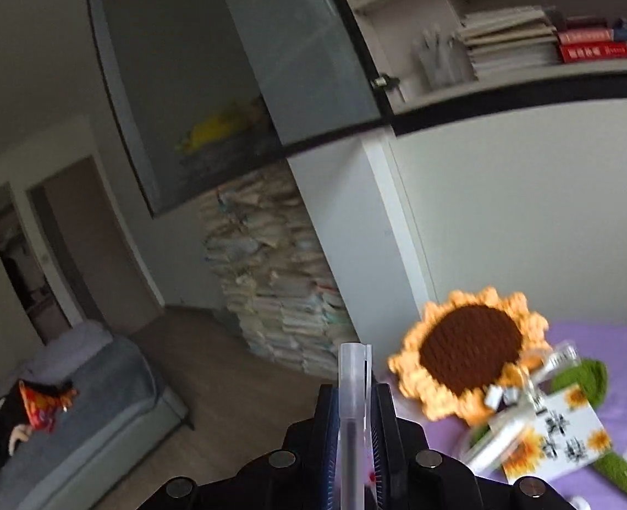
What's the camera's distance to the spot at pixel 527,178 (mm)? Roughly 513mm.
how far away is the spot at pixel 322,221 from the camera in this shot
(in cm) About 83.1cm.
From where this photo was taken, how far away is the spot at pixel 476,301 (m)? 0.428m, roughly.
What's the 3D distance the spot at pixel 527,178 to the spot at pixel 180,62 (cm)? Just about 59.5cm.
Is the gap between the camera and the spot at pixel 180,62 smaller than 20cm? no
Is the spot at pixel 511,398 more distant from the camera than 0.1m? yes
